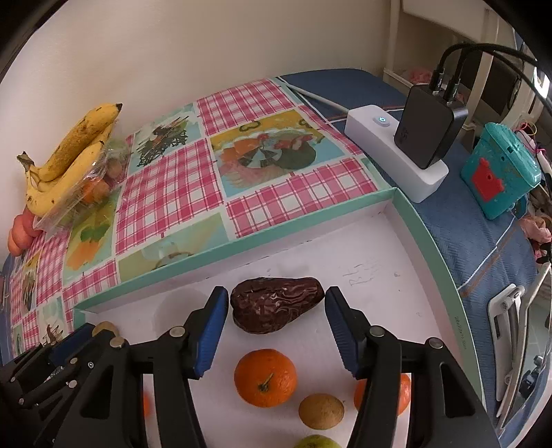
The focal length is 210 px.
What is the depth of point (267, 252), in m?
0.147
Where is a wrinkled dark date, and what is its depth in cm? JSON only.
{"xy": [265, 304], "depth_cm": 11.0}
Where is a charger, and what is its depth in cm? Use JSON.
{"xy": [432, 122], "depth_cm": 10.7}
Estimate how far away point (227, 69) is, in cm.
26.3
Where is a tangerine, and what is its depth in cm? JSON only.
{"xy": [265, 375], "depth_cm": 9.3}
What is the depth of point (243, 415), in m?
0.105
